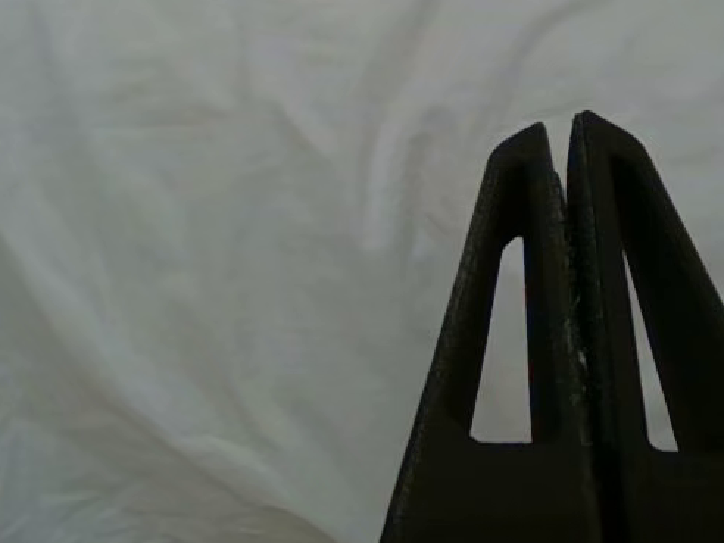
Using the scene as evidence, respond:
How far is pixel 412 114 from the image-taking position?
0.45m

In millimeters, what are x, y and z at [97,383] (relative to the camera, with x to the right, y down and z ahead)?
(-131, 55, 513)

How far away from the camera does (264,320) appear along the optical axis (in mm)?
479

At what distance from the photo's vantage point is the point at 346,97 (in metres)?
0.45

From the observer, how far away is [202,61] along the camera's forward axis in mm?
474

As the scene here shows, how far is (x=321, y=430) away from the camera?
0.49 meters

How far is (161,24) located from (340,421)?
216 millimetres

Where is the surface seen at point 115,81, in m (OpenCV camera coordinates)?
(-0.120, -0.095, 0.487)

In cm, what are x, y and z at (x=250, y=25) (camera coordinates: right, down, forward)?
(-5.3, -12.0, 47.0)

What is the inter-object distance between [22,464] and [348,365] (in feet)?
0.77

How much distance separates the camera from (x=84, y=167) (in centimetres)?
49.4

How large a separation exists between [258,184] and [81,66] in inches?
4.38

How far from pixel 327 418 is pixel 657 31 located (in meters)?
0.24

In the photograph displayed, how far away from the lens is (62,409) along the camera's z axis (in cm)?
56.4

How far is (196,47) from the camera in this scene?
1.563ft

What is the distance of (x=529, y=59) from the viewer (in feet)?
1.43
